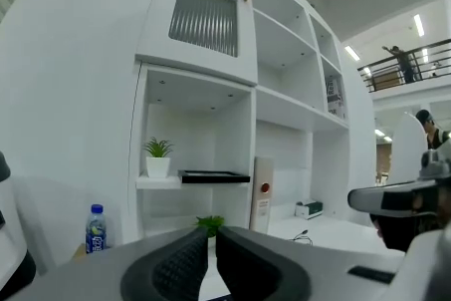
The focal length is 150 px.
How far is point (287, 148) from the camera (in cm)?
80.6
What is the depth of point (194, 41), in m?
0.305
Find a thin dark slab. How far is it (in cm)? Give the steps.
Position in the image: (215, 177)
Opposite edges: (180, 176), (249, 176)
Apparent size = 249 - 180 = 69 px
Physical size ≈ 15.0 cm
Distance = focal length · physical size / apparent size = 150 · 15.0 / 69 = 32.6 cm
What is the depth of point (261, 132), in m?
0.735
